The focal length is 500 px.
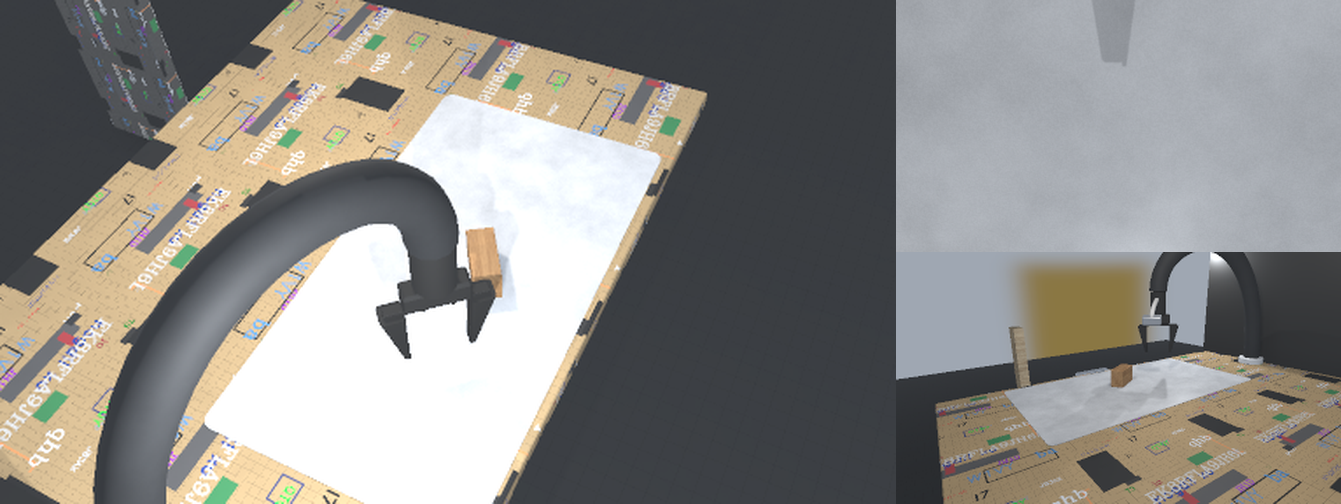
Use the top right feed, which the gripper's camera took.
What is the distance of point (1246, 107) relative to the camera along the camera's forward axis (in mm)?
181

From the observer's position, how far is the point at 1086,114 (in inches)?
7.69

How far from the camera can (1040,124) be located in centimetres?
20.0

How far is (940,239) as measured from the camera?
8.87 inches
